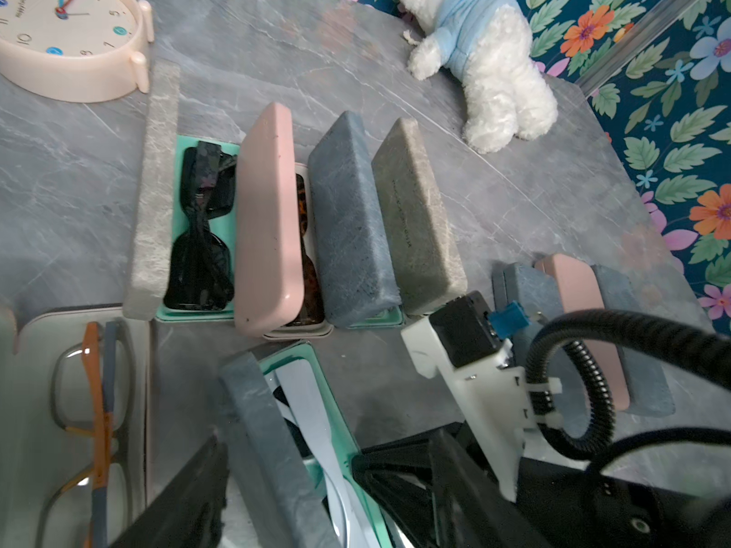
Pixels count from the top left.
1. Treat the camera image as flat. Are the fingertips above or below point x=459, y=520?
above
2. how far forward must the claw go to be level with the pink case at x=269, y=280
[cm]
10.7
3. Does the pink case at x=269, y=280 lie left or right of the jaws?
left
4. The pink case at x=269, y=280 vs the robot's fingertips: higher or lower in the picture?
higher
